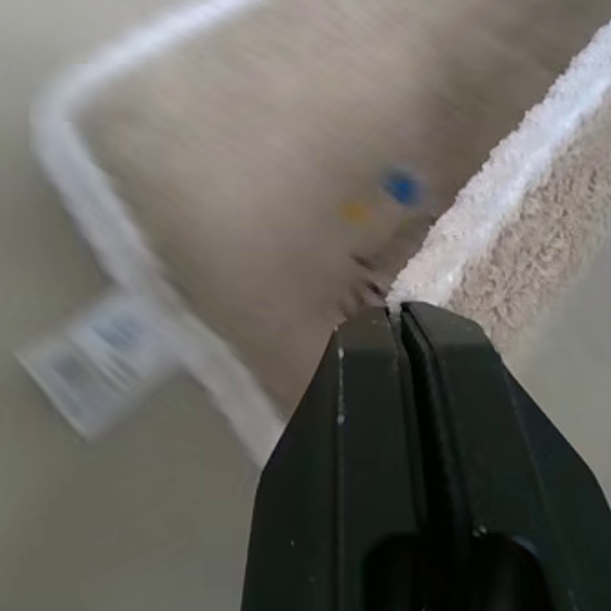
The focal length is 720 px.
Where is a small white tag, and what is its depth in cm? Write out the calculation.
Location: (111, 357)
Edge pixels: (51, 400), (163, 325)
Size in the image = √((163 − 51)² + (400 − 325)²) = 135 px
Physical size ≈ 3.2 cm
Distance from the camera = focal length × physical size ÷ size in the image = 720 × 3.2 ÷ 135 = 17.1 cm
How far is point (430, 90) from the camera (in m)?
0.22
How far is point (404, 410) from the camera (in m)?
0.07
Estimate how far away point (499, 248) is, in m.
0.11
